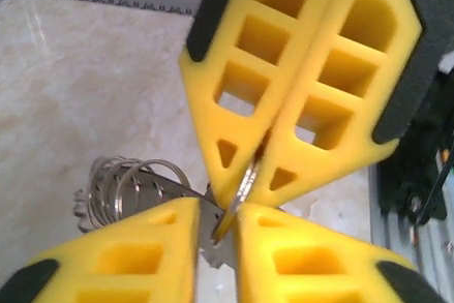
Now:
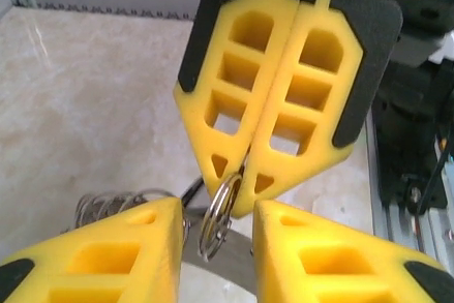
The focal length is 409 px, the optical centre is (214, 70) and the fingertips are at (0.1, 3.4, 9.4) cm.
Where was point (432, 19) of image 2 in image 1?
out of view
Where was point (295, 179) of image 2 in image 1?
[322, 177]
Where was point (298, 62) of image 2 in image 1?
[338, 34]
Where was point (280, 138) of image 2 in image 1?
[302, 127]
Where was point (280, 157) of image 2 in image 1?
[307, 149]
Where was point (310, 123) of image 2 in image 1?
[346, 111]
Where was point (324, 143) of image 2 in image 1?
[362, 136]
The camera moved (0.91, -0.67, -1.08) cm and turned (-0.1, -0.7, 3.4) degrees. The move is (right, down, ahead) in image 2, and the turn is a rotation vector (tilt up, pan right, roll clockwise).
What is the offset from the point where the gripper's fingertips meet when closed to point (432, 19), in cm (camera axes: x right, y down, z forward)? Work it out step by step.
Match in image 1: out of view, so can't triangulate
Depth: about 13.5 cm
Right of the camera = (x - centre x) * depth / focal length = (432 - 214) * 13.5 / 409 = 7.2 cm
Down from the camera = (y - centre y) * depth / focal length = (19 - 70) * 13.5 / 409 = -1.7 cm
Offset = (right, down, depth) - fingertips = (7.2, -1.7, 13.5) - (0.1, 3.4, 9.4) = (7.1, -5.1, 4.1) cm
Is that point where the fingertips would close? no
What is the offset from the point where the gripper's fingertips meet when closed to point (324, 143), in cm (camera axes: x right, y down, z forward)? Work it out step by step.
Match in image 1: (362, 136)
Lens distortion: small
Without the rotation = (362, 136) rotated by (0.1, 0.7, -3.4) degrees = (371, 126)
Disparity in x = 371 - 324 = 47 px
Pixels from centre = 371 - 214 = 157 px
Depth = (focal length * move right - pixels from centre * move ahead) / disparity = (409 * 0.91 - 157 * (-1.08)) / 47 = (372.19 - (-169.56)) / 47 = 541.75 / 47 = 11.5 cm
Right of the camera = (x - centre x) * depth / focal length = (324 - 214) * 11.5 / 409 = 3.1 cm
Down from the camera = (y - centre y) * depth / focal length = (143 - 70) * 11.5 / 409 = 2.1 cm
Offset = (right, down, depth) - fingertips = (3.1, 2.1, 11.5) - (0.1, 3.4, 9.4) = (3.0, -1.3, 2.1) cm
Is that point where the fingertips would close? no
